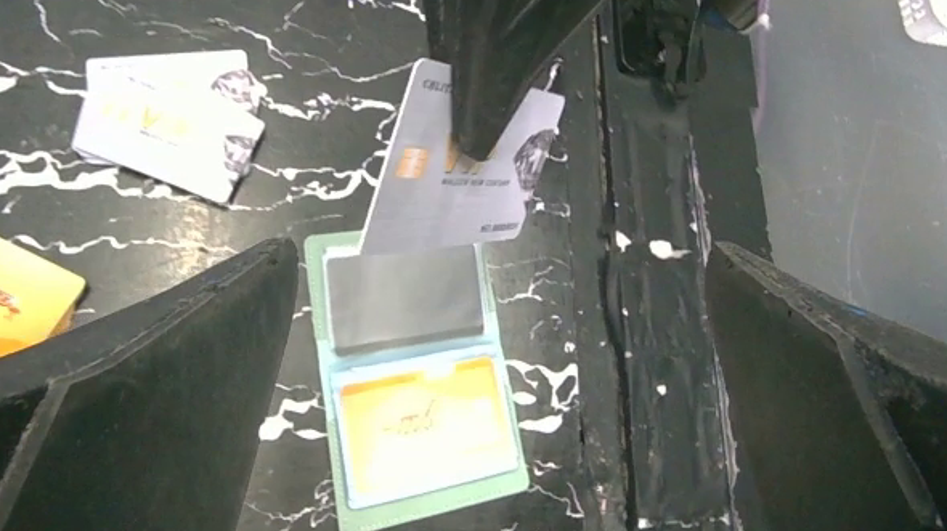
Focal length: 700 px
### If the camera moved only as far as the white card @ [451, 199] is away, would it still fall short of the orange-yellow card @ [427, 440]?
yes

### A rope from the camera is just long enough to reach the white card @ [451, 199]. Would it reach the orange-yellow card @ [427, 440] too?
no

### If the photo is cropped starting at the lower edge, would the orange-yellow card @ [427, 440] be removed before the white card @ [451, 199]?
yes

